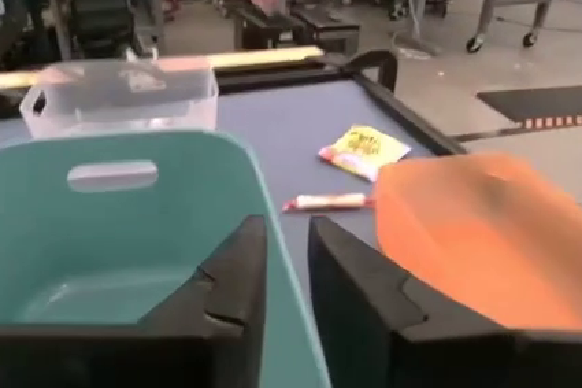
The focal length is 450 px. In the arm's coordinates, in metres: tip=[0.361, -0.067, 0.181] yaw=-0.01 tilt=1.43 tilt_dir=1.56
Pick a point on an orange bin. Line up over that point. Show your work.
Orange bin: pixel (507, 236)
Going straight down, the gripper lands: below the image
Gap right in the image ≈ 0.200 m
Gap up in the image ≈ 0.208 m
Image right, in the arm's axes = (cos(yaw), sin(yaw)) = (cos(-0.01), sin(-0.01)) = (1.000, -0.010)
Image up, in the arm's axes = (-sin(yaw), cos(yaw)) = (0.010, 1.000)
Move = gap right × image right + gap up × image up = 0.200 × (1.000, -0.010) + 0.208 × (0.010, 1.000) = (0.202, 0.206) m
New position = tip + move = (0.361, -0.067) + (0.202, 0.206) = (0.563, 0.139) m
Length of the move = √(0.202² + 0.206²) = 0.289 m
Already lined up (within 0.02 m)? 0.289 ≥ 0.02, so no
